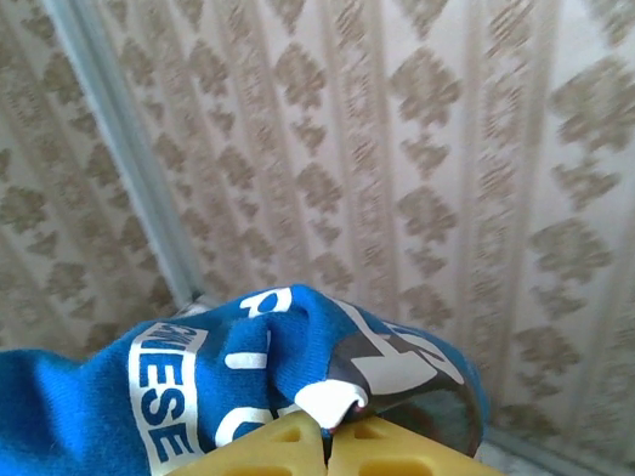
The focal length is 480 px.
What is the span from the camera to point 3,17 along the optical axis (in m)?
0.593

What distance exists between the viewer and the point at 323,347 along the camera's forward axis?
86mm

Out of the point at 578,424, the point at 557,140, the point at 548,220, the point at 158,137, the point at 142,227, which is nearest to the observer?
the point at 557,140

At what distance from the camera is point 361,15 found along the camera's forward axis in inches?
16.57

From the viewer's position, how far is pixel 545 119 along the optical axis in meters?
0.374

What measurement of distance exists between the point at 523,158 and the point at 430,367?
0.354 meters

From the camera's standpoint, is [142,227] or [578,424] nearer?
[578,424]

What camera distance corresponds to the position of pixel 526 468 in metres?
0.559

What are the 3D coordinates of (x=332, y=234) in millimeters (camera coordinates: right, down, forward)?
(19, -3, 612)

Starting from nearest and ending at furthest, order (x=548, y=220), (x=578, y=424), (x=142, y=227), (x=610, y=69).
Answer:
(x=610, y=69), (x=548, y=220), (x=578, y=424), (x=142, y=227)

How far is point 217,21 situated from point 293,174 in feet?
0.624

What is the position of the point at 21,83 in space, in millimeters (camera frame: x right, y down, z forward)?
(-391, -204, 627)

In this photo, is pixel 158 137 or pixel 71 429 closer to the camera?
pixel 71 429

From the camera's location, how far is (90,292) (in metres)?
0.785

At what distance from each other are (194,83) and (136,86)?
0.432 feet

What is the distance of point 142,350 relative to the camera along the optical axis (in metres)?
0.093

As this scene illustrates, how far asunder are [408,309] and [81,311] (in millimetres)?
538

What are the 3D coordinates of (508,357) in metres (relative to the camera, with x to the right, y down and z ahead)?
(0.222, 0.139, 0.545)

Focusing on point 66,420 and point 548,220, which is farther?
point 548,220

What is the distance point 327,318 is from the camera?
93 mm

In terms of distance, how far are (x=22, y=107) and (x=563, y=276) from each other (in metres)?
0.690

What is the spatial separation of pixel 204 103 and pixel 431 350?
0.576m

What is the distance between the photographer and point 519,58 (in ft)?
1.188
